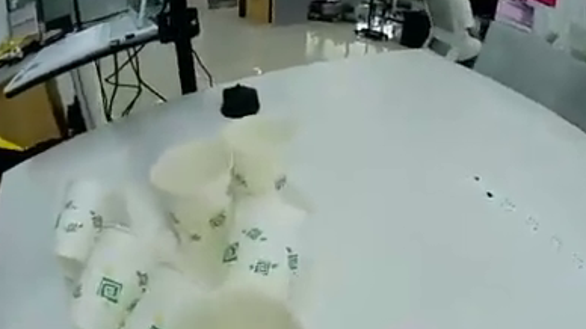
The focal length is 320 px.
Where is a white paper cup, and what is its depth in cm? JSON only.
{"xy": [263, 251], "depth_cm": 22.1}
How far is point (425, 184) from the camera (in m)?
0.386
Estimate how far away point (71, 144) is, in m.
0.451
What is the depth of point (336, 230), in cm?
32.3
